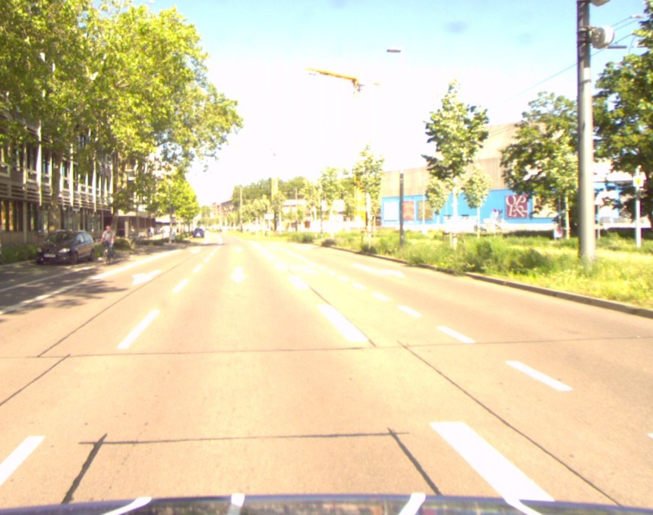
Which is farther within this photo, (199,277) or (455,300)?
(199,277)

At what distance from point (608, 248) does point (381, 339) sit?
20926mm

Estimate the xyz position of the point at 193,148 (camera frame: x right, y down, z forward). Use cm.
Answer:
(-923, -747, 3503)

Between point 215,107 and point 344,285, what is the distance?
26142 millimetres

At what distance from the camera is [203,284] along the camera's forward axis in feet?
49.2

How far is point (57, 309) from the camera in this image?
412 inches

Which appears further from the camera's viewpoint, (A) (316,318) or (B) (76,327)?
(A) (316,318)

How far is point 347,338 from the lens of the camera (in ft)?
26.3

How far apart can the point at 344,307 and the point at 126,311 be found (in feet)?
14.4

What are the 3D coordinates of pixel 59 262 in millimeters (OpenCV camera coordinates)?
(-12957, 297, 23971)

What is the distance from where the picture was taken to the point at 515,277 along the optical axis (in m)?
13.9

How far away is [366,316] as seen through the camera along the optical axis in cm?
986

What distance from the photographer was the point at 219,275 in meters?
17.8

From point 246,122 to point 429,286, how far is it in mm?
27428

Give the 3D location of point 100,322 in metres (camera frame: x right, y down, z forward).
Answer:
(-4.10, 1.18, 9.10)

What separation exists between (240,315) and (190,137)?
27.9m

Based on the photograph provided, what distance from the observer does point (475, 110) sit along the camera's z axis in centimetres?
1929

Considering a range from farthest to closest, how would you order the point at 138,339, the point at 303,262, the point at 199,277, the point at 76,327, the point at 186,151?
the point at 186,151
the point at 303,262
the point at 199,277
the point at 76,327
the point at 138,339

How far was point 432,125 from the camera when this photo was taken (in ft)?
64.7

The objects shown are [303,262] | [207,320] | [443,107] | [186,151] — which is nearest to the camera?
[207,320]

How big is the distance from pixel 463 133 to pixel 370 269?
5.60m

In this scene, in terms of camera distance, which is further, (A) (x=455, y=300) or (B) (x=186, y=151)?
(B) (x=186, y=151)

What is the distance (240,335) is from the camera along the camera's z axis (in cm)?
814
